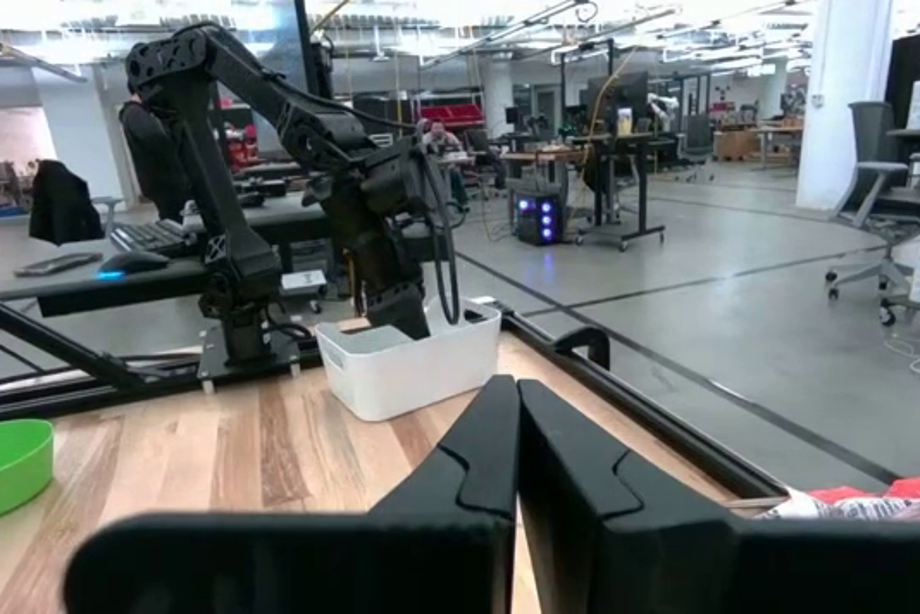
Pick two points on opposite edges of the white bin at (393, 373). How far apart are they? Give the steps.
Real size ≈ 20.1 cm
Edges: (327, 377), (497, 340)
Size in the image = √((497 − 327)² + (377 − 340)²) = 174 px
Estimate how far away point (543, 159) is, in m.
5.309
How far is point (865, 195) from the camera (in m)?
3.255
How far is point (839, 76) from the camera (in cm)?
483.5
